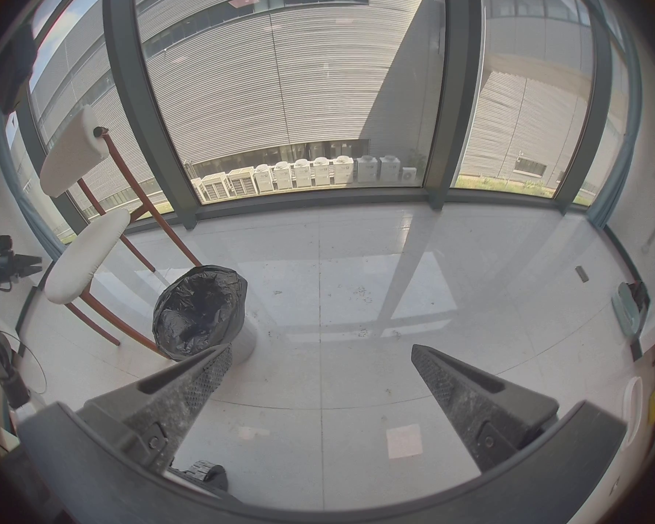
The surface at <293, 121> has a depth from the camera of 762 mm.
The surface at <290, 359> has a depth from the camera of 544 mm.
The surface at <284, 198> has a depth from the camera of 1012 mm.
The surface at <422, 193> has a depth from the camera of 981 mm.
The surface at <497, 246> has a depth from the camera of 761 mm.
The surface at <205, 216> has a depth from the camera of 1034 mm.
